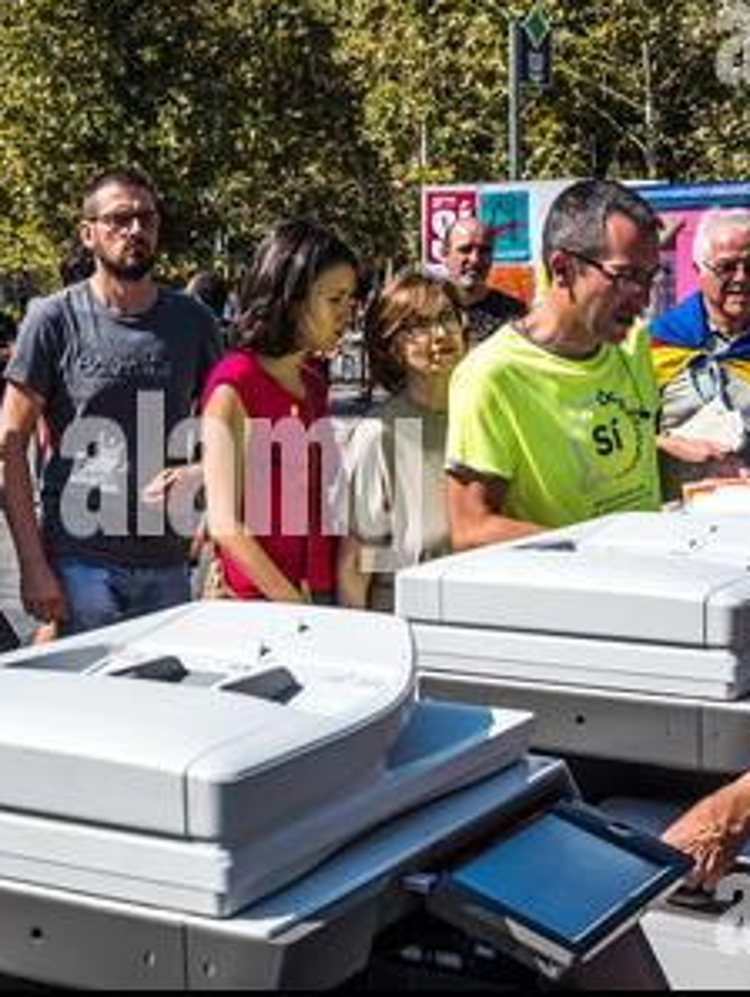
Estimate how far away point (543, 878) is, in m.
1.706
